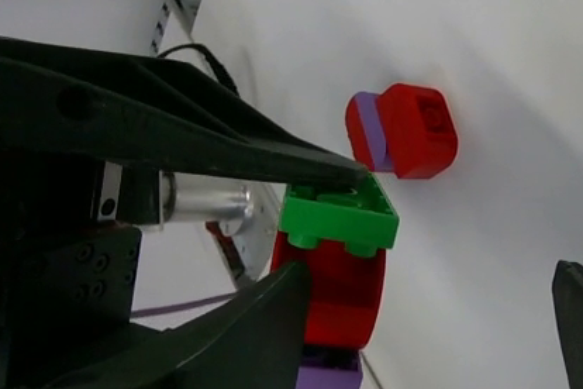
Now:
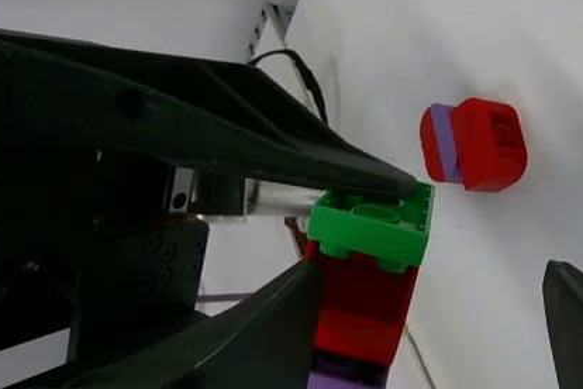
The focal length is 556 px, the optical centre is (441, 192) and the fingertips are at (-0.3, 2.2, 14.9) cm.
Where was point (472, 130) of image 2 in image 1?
[400, 117]
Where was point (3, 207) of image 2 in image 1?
out of view
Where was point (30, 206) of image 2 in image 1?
out of view
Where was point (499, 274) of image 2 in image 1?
[436, 262]
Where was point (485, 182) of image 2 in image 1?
[416, 169]
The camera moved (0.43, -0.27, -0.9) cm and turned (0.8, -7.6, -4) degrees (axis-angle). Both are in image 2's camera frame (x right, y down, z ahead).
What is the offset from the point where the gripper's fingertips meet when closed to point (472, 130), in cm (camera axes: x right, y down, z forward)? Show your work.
Match in image 1: (400, 117)
Lens distortion: small
Corrected for the turn = (400, 117) rotated by (-0.8, 7.6, 4) degrees = (479, 125)
Shift in x = 479 - 472 = 7 px, too small to triangulate
Depth ≈ 39.2 cm
Right of the camera = (x - centre x) × depth / focal length = (472 - 441) × 39.2 / 556 = 2.2 cm
Down from the camera = (y - centre y) × depth / focal length = (130 - 192) × 39.2 / 556 = -4.4 cm
From the fingertips = (right, down, depth) - fingertips = (2.2, -4.4, 39.2) - (-0.3, 2.2, 14.9) = (2.5, -6.6, 24.3) cm
Between the fingers? no
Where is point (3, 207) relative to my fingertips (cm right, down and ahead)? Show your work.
Match in image 1: out of view, so can't triangulate
Depth ≈ 14.4 cm
Right of the camera ≈ -11.5 cm
Down from the camera ≈ 0.4 cm
From the fingertips = (right, down, depth) - fingertips = (-11.5, 0.4, 14.4) - (-0.3, 2.2, 14.9) = (-11.2, -1.8, -0.5) cm
Between the fingers? no
